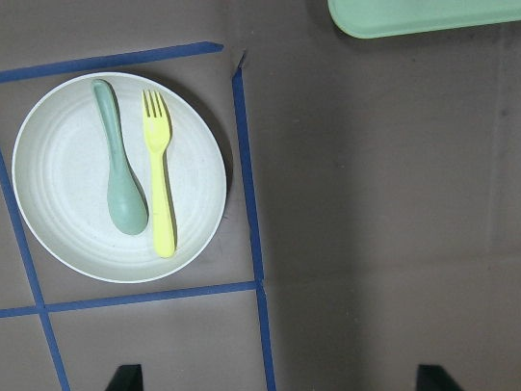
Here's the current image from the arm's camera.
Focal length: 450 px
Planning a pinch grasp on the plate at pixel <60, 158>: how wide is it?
The plate at pixel <60, 158> is approximately 20.3 cm in width.
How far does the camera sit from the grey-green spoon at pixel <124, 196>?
The photo places the grey-green spoon at pixel <124, 196> at a depth of 43.6 cm.
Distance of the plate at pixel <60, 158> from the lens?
The distance between the camera and the plate at pixel <60, 158> comes out to 43.5 cm.
